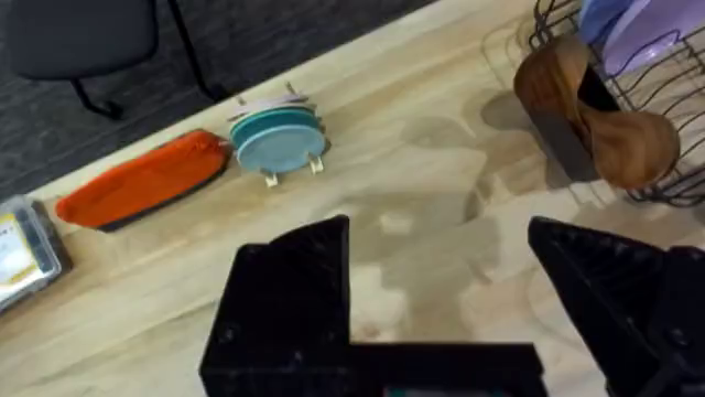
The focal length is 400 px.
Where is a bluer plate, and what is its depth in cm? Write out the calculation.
Position in the image: (275, 150)
Edges: (236, 154), (324, 144)
Span in pixels = √((324 - 236)² + (154 - 144)²) = 89 px
True span ≈ 11.3 cm
Distance = focal length · true span / span in pixels = 400 · 11.3 / 89 = 50.8 cm
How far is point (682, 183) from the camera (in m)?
0.530
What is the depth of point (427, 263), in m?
0.549
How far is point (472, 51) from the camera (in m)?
0.589
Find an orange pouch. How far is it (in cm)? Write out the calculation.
Position in the image: (148, 182)
Edges: (68, 222), (223, 144)
Span in pixels = √((223 - 68)² + (222 - 144)²) = 174 px
True span ≈ 23.4 cm
Distance = focal length · true span / span in pixels = 400 · 23.4 / 174 = 53.8 cm
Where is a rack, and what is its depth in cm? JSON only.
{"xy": [662, 88], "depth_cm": 55.0}
